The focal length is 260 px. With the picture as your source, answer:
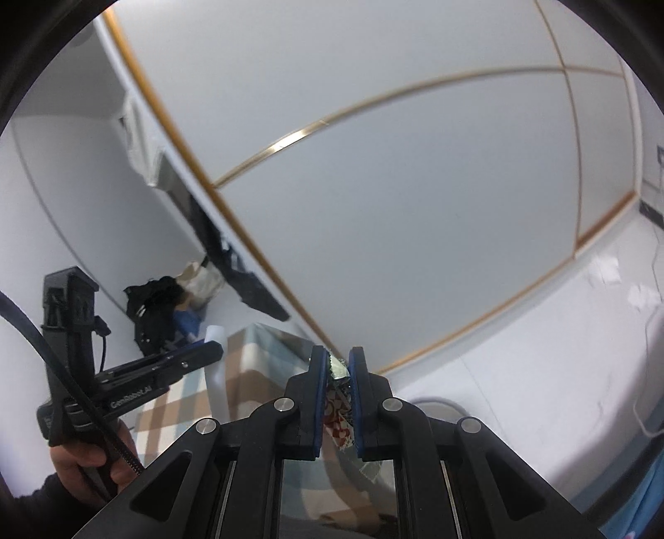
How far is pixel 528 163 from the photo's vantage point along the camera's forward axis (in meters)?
0.358

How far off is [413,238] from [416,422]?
0.387 m

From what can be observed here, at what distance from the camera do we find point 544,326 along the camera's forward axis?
0.572 m

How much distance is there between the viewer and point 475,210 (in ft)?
1.324

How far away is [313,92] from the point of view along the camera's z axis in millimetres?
261

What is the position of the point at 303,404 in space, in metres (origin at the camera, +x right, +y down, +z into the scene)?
(-0.012, 0.040, 0.081)

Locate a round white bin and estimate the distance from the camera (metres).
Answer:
(436, 404), 0.415 metres

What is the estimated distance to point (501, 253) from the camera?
47.5 cm

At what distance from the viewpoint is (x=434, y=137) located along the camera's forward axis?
32.0 centimetres

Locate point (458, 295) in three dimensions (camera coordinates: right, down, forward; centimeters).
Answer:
(26.5, 1.8, 52.1)

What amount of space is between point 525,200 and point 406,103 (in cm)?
32.7

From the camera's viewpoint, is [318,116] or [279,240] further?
[279,240]

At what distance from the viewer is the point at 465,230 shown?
426mm

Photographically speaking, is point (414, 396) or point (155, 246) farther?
point (155, 246)

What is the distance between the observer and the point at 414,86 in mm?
269

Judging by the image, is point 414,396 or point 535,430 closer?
point 535,430

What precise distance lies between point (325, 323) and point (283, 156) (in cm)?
31.3

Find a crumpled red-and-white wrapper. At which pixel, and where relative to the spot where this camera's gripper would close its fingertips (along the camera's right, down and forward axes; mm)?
[338,415], offset (-1, 26, -14)

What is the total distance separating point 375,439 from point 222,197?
356 mm
